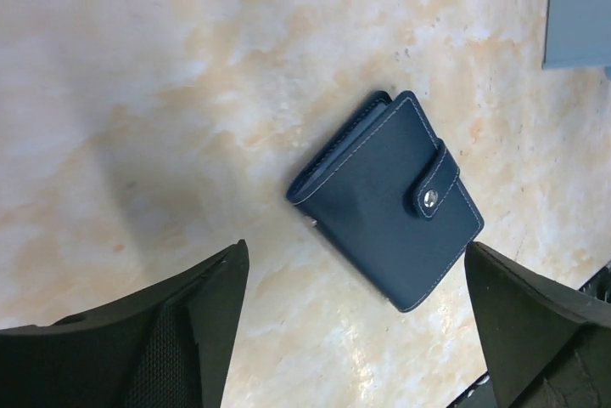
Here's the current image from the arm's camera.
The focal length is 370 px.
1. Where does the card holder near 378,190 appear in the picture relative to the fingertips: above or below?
Above.
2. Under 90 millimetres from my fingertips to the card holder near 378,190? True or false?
True.
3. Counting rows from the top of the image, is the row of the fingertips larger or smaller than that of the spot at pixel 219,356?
Smaller.
